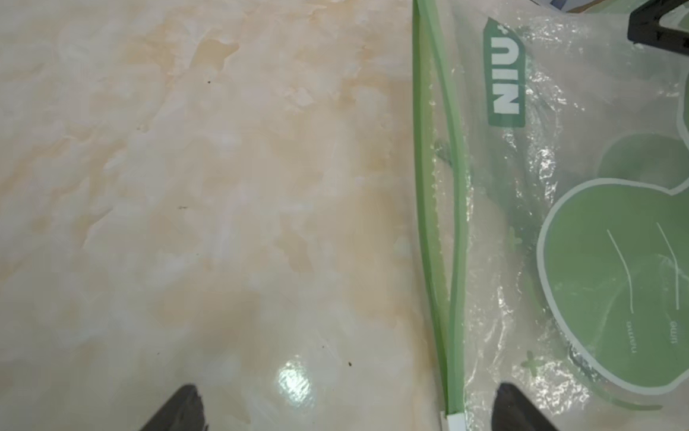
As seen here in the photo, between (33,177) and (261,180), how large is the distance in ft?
0.438

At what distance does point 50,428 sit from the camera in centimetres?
19.0

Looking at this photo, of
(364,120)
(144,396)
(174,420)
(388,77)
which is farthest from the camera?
(388,77)

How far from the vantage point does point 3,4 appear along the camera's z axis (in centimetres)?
29.8

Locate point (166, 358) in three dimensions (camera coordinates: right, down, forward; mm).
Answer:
(-89, 66, 207)

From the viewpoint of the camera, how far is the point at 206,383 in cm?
20.5

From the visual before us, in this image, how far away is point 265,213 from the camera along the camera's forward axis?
248 mm

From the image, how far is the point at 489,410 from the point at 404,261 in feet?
0.277

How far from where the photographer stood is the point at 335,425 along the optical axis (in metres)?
0.203

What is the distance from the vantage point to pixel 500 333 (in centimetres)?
23.3

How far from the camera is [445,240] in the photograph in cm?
25.2

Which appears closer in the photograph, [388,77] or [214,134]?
[214,134]

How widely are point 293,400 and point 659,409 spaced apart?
0.651 ft

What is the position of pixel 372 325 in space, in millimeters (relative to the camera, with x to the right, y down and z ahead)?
(15, 56, 226)

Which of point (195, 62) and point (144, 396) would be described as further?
point (195, 62)

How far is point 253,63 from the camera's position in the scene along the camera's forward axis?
0.302 m

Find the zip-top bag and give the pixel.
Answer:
[636,279]

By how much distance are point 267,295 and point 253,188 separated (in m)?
0.066
